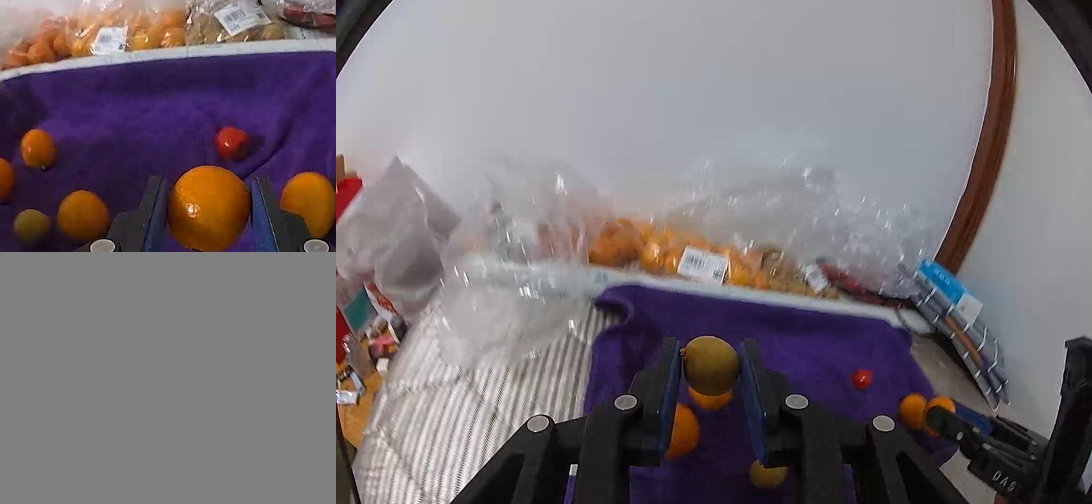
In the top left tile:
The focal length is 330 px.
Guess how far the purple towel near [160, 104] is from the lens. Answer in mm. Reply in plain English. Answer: The depth of the purple towel near [160, 104] is 293 millimetres.
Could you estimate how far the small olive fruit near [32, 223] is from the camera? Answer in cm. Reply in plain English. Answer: From the lens, the small olive fruit near [32, 223] is about 18.7 centimetres away.
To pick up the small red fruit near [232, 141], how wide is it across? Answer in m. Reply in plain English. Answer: The width across the small red fruit near [232, 141] works out to 0.022 metres.
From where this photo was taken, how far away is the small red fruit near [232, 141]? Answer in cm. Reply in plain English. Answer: The camera is separated from the small red fruit near [232, 141] by 21.7 centimetres.
